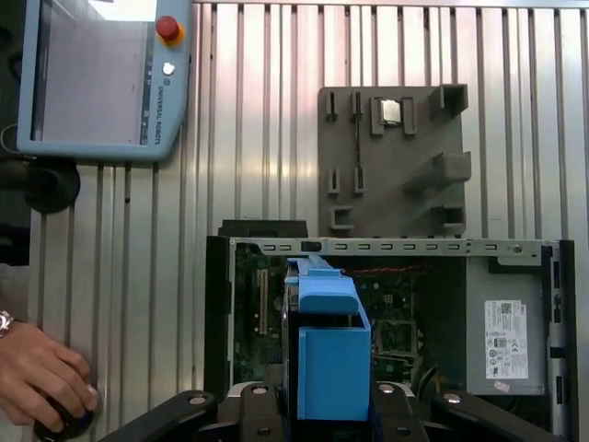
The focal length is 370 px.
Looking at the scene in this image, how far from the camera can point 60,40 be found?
0.51 meters

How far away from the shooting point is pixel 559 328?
354 mm

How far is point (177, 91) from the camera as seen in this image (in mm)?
495

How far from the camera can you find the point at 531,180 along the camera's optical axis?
535mm

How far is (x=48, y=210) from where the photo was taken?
51.9 cm

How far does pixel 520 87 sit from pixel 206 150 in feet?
1.57

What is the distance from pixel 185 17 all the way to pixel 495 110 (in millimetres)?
468

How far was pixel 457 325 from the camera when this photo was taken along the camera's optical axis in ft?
1.25

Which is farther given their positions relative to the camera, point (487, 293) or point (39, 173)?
point (39, 173)

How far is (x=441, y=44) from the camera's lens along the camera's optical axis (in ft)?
1.78

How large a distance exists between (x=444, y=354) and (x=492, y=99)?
380 mm

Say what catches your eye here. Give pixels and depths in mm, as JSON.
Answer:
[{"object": "teach pendant", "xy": [92, 77], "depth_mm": 506}]

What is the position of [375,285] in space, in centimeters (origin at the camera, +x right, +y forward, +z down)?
(11.3, 49.9, 8.3)

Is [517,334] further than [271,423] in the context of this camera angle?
Yes

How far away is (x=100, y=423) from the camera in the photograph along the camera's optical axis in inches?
19.95

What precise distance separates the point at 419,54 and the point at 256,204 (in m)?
0.33

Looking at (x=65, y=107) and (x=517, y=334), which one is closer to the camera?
(x=517, y=334)

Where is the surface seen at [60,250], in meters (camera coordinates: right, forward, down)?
(-0.333, 0.519, 0.037)
